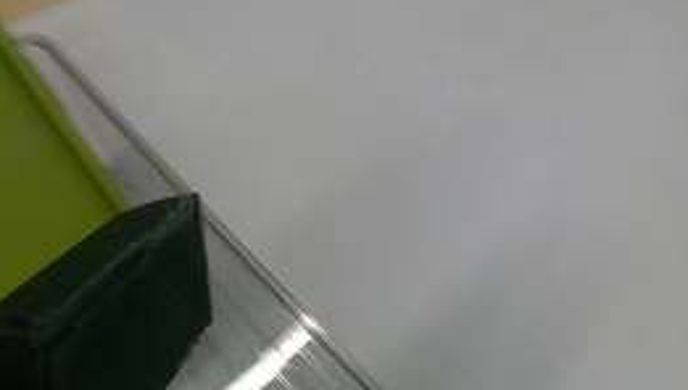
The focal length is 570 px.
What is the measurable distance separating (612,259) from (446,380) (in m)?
0.090

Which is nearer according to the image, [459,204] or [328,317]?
[328,317]

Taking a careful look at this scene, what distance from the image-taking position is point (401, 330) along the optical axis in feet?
0.723

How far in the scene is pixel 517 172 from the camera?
0.258 metres

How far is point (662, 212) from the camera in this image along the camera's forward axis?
242 millimetres

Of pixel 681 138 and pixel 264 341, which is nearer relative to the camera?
pixel 264 341

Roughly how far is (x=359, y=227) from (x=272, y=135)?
0.065m

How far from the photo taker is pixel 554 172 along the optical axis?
257mm

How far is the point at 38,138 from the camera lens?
186 mm

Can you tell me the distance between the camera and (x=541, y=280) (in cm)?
22.8

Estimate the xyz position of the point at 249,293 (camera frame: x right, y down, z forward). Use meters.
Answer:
(-0.036, 0.039, 0.233)

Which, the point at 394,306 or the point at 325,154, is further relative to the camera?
the point at 325,154

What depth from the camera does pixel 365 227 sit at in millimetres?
247

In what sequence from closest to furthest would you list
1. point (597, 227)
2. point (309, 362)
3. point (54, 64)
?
point (309, 362) < point (597, 227) < point (54, 64)

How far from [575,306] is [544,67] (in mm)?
137

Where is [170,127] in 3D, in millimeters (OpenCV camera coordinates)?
(-80, -32, 281)

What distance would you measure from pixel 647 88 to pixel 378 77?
0.143m

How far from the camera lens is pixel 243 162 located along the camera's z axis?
0.268 meters

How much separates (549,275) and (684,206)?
0.077 meters

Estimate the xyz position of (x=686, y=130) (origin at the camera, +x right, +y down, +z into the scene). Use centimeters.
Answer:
(17.4, -3.3, 26.7)

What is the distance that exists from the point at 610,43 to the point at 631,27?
0.070ft

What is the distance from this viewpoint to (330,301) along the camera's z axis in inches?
9.02

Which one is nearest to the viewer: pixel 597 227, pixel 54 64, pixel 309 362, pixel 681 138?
pixel 309 362
